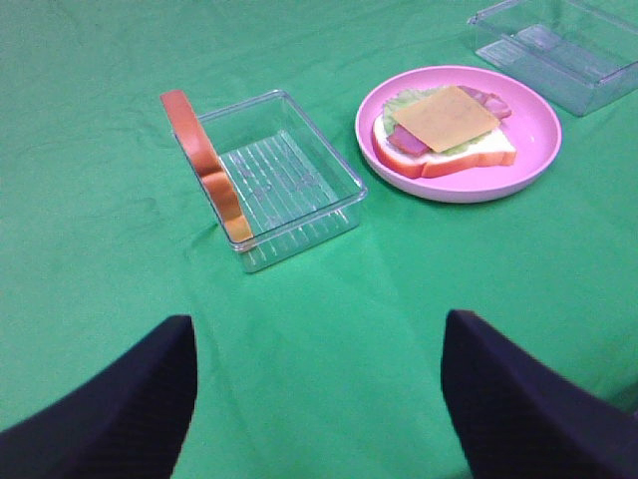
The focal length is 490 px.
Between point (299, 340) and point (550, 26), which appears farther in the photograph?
point (550, 26)

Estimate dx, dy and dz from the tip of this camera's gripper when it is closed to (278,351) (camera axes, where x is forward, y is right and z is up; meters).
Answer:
(0.275, -0.031, -0.076)

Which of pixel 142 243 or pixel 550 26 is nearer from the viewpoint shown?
pixel 142 243

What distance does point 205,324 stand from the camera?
416 mm

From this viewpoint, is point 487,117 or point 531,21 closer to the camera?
point 487,117

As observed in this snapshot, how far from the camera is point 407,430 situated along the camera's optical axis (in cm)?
35.0

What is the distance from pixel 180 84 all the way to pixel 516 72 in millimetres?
436

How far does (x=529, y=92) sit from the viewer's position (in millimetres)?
549

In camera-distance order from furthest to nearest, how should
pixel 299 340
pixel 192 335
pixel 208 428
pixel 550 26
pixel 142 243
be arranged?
pixel 550 26, pixel 142 243, pixel 299 340, pixel 208 428, pixel 192 335

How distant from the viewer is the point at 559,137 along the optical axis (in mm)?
497

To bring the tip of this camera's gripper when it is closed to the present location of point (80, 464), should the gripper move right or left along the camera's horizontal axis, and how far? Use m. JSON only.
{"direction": "left", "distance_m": 0.030}

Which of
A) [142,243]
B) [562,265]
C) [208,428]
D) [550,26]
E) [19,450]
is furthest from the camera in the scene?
[550,26]

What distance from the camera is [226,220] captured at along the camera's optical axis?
0.429m

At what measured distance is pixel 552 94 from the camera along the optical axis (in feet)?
1.918

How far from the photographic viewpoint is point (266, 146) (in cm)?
56.7

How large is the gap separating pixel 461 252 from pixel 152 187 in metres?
0.328

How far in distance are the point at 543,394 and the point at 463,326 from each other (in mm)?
27

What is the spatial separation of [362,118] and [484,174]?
14.4cm

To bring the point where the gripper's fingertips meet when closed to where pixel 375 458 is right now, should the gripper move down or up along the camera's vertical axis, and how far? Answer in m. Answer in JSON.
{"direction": "down", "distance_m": 0.133}

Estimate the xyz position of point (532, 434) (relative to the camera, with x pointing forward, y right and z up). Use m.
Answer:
(0.078, 0.034, -0.034)

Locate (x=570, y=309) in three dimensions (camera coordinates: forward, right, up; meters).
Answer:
(0.405, 0.207, -0.075)

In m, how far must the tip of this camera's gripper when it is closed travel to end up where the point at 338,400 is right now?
0.268

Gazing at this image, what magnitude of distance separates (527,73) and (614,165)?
0.163 m

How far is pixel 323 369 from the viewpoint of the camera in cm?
38.3

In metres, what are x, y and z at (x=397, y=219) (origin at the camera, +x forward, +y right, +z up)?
(0.481, 0.079, -0.002)

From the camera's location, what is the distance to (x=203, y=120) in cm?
53.6

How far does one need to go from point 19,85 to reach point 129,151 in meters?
0.249
